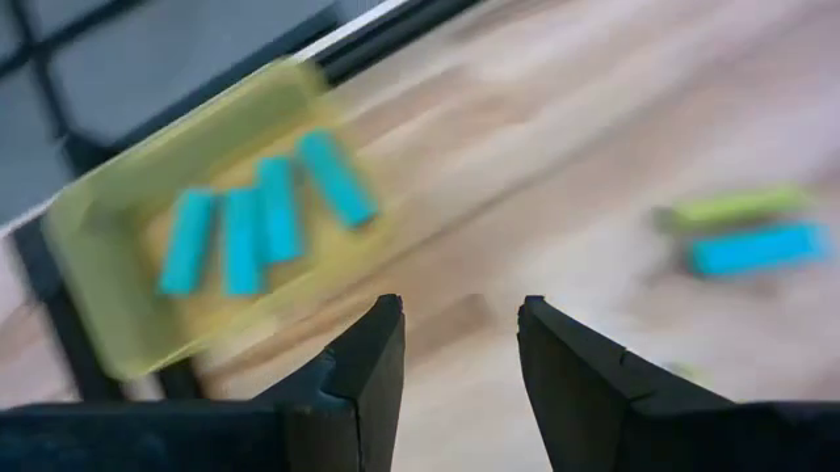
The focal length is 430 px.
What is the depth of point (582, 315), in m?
0.284
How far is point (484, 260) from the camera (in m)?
0.294
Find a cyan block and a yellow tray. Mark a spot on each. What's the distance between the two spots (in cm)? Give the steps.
Cyan block: pixel (179, 281), depth ≈ 29.6 cm
Yellow tray: pixel (109, 215), depth ≈ 29.2 cm
Offset across the image ≈ 6.6 cm
Depth offset = 29.6 − 29.2 = 0.4 cm
Total distance = √(offset across the image² + depth offset²) = √(6.6² + 0.4²) = 6.6 cm
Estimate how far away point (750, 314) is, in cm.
27.3
